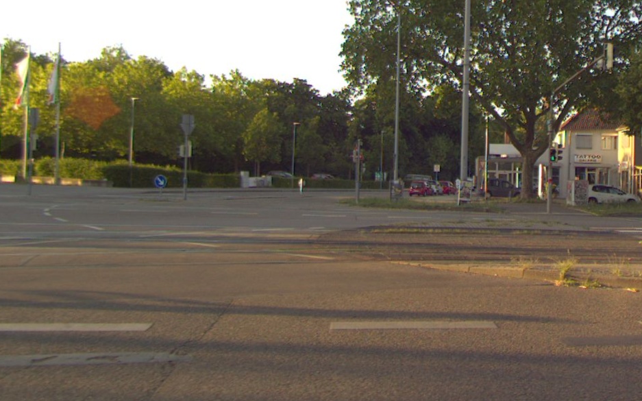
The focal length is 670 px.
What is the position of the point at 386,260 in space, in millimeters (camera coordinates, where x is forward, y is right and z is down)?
(9383, 927, 802)

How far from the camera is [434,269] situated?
29.0 feet

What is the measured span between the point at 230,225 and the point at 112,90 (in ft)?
208

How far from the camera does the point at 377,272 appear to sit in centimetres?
864

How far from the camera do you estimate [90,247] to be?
1103 centimetres

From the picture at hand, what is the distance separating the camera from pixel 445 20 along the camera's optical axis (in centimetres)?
3405

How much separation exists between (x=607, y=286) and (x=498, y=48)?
32.7 metres

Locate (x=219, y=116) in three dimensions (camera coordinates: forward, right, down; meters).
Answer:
(82.57, -11.48, -9.60)

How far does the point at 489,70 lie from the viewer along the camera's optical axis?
110 feet

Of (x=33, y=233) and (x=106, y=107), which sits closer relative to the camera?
(x=33, y=233)

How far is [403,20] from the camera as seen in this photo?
35.4 m

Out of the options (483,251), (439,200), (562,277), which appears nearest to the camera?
(562,277)

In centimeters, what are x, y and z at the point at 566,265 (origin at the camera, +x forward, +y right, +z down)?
(858, 325, 84)

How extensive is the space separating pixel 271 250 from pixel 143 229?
407cm

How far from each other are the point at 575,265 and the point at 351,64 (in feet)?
109

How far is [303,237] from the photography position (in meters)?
12.7

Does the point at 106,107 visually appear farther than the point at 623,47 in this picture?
Yes

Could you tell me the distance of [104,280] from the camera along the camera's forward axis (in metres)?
8.18

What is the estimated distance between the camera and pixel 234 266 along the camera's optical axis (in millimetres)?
9142

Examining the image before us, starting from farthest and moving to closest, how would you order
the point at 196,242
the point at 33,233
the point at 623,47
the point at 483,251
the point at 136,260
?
1. the point at 623,47
2. the point at 33,233
3. the point at 196,242
4. the point at 483,251
5. the point at 136,260

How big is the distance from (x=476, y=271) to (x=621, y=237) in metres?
5.85

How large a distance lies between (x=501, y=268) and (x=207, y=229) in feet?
23.1

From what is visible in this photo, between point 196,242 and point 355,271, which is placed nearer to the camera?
point 355,271
